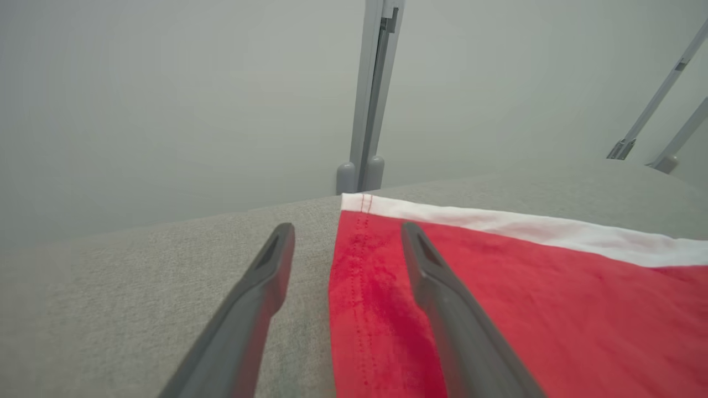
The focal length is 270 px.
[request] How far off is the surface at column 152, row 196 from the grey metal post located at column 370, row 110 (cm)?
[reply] About 41.3 cm, straight-line.
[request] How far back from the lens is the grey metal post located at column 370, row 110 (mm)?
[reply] Somewhere near 521 mm.
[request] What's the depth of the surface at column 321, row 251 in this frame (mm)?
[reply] About 194 mm from the camera.
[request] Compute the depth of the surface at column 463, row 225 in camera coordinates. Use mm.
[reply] Depth: 167 mm.
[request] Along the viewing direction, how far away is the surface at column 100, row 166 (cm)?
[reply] Maybe 39.1 cm.
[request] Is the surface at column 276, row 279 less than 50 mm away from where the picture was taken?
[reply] No
